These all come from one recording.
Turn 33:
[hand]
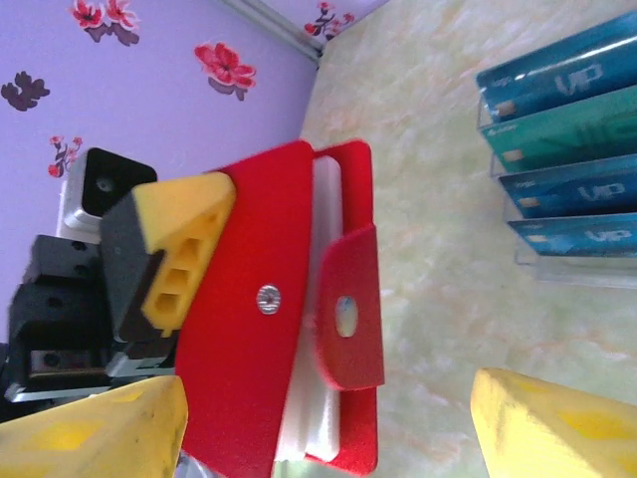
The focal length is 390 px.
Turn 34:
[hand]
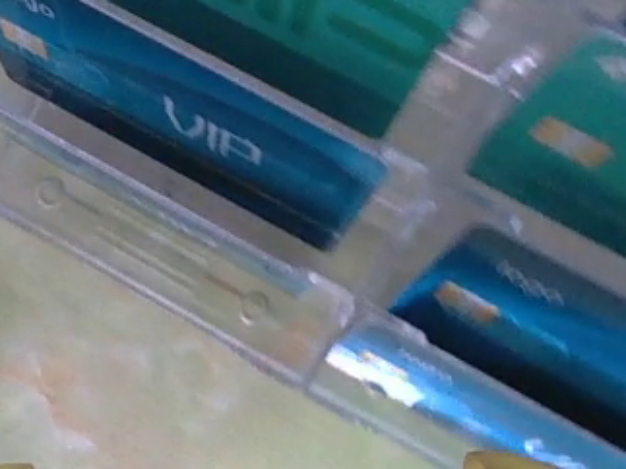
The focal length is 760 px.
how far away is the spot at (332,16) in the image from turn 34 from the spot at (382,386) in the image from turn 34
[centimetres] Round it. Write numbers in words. Ten centimetres
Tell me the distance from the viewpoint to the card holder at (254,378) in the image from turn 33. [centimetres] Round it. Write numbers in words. Twelve centimetres
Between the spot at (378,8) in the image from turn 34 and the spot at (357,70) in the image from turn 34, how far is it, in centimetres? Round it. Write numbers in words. Two centimetres
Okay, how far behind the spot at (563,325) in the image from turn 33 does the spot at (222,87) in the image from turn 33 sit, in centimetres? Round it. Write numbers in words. Forty-four centimetres
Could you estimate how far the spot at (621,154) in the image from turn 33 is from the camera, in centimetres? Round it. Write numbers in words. Twenty-one centimetres
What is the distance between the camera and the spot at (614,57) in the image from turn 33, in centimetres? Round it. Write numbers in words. Nineteen centimetres
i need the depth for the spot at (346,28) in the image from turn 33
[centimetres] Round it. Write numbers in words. Seventy-one centimetres
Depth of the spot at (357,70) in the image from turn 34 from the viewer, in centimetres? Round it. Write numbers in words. Thirteen centimetres
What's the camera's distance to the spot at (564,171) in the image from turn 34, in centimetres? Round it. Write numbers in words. Thirteen centimetres
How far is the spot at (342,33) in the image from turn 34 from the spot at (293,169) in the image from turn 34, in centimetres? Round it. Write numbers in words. Three centimetres
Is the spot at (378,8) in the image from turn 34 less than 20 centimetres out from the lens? Yep
